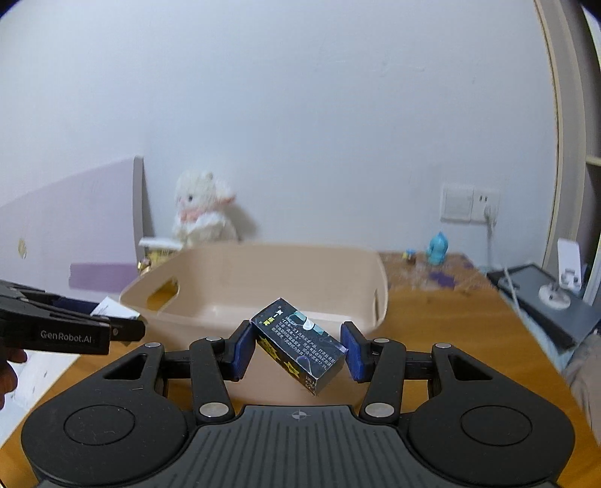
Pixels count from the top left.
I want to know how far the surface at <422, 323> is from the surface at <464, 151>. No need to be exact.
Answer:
18 inches
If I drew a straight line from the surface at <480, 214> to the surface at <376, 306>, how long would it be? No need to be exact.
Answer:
20 inches
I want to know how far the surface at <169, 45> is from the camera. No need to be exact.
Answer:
20 inches
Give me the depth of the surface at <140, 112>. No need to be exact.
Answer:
24 inches
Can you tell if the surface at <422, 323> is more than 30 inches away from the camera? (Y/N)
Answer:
N
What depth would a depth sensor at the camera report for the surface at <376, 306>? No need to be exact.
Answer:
13 inches
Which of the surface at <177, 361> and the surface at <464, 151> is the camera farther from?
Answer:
The surface at <464, 151>
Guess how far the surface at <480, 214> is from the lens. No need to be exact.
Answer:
24 inches
